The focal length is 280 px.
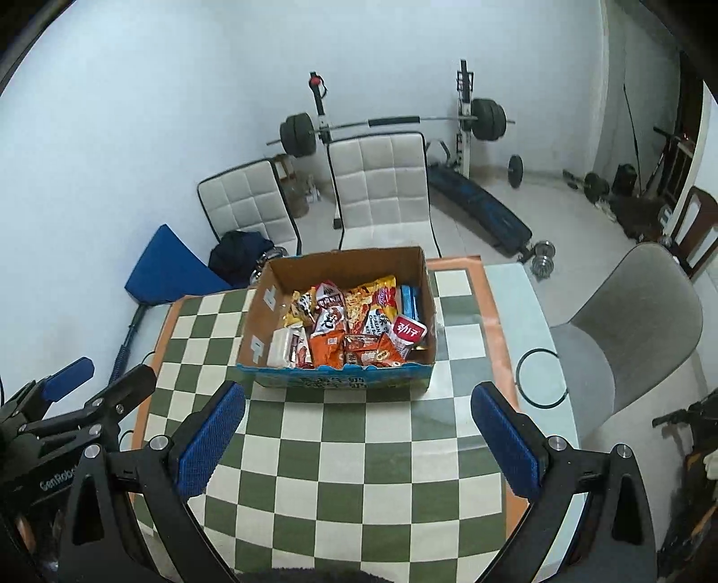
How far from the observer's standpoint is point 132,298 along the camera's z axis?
70.8 cm

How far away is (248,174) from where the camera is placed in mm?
1040

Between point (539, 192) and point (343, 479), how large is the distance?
2564 mm

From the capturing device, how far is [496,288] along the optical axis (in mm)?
579

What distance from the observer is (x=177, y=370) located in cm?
58.6

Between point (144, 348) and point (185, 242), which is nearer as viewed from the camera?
point (144, 348)

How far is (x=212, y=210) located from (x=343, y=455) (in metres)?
1.196

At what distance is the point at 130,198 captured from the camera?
2.202ft

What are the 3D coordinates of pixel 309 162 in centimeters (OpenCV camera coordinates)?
(-39.8, -117.8, 206.9)

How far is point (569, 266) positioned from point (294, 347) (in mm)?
1784

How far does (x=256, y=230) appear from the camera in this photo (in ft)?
4.035

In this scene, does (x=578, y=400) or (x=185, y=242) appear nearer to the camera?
(x=578, y=400)

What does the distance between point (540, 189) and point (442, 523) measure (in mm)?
2605

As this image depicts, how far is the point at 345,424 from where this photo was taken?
0.463 metres

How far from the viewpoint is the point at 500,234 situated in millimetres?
1523

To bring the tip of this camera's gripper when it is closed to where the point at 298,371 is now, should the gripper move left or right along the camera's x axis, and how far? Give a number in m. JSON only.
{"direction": "left", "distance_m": 0.096}

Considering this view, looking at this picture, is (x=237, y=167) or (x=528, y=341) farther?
(x=237, y=167)

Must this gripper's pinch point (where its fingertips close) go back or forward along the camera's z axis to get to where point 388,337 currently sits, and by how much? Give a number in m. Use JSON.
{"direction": "forward", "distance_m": 0.330}

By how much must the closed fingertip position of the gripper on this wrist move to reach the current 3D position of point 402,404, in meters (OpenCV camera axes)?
(0.079, 0.142, 0.340)

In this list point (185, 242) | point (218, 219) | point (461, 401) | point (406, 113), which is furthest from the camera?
point (406, 113)

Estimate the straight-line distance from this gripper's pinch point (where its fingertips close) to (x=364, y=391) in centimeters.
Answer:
38.8

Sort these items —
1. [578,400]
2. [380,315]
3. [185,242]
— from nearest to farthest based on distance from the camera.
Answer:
[380,315] < [578,400] < [185,242]

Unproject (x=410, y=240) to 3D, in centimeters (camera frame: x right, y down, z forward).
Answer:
(22.3, -27.1, 114.3)

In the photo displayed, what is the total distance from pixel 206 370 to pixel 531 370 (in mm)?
706

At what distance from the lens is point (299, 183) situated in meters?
2.046

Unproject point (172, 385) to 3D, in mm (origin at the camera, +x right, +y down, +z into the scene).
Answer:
(-463, 202, 562)

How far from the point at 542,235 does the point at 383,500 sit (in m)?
1.953
